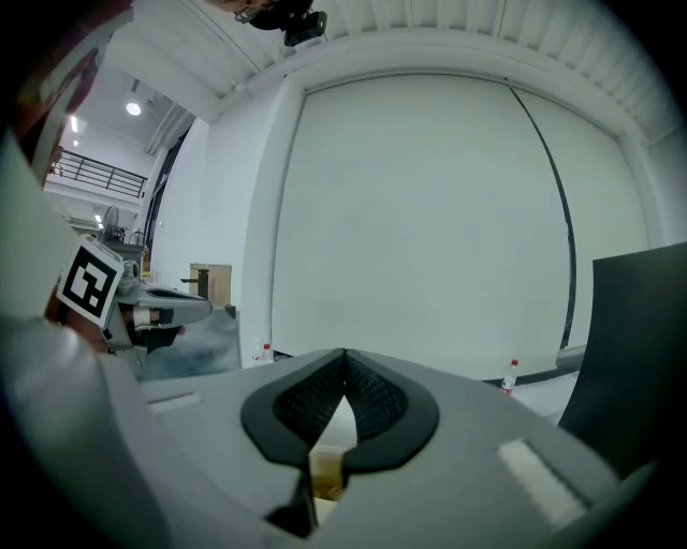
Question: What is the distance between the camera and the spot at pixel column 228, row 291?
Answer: Its depth is about 752 mm.

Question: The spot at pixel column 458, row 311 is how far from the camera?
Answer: Roughly 632 mm from the viewpoint.

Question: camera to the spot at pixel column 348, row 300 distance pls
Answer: Roughly 780 mm.

